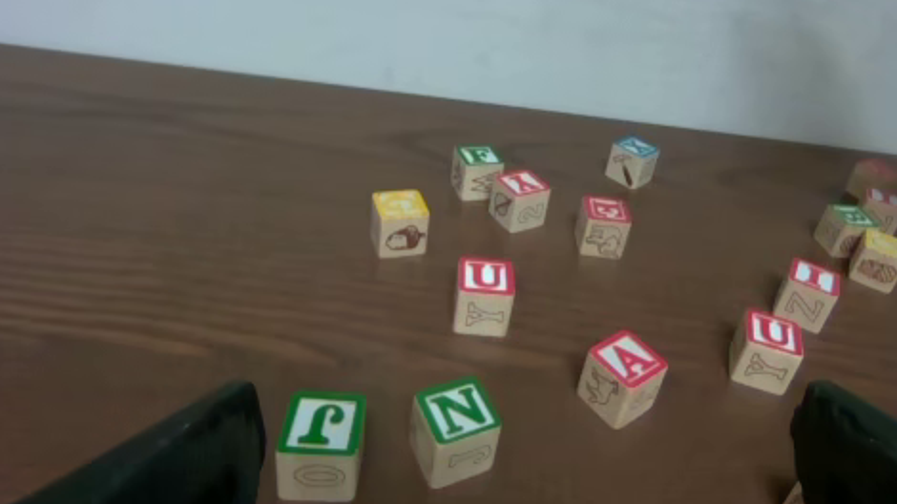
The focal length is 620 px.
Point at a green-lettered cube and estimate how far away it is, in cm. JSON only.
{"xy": [478, 167], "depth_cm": 44.5}
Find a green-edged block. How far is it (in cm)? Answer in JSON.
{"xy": [325, 415], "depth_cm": 24.7}
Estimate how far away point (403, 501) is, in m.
0.26
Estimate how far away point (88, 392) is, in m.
0.27
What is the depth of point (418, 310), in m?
0.35
